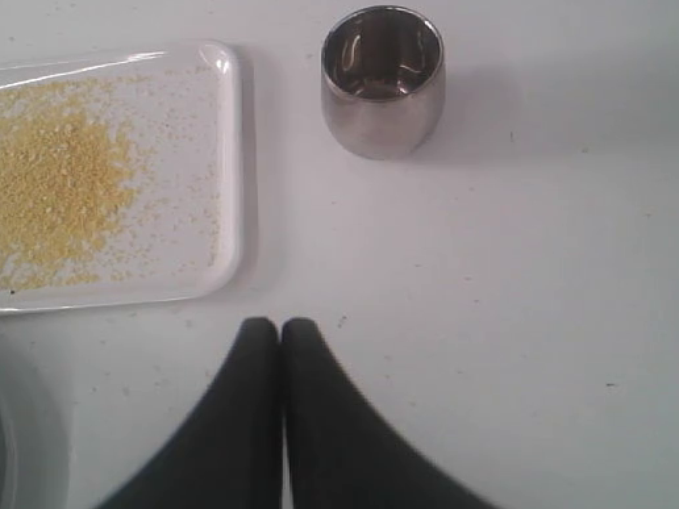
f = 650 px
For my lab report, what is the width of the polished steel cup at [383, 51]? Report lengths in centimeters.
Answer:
around 6.9 centimeters
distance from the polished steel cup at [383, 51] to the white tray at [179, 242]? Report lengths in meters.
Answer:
around 0.179 meters
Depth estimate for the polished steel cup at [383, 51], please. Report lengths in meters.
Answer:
around 0.409 meters
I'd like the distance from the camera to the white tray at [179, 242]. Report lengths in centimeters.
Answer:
around 42.5 centimeters
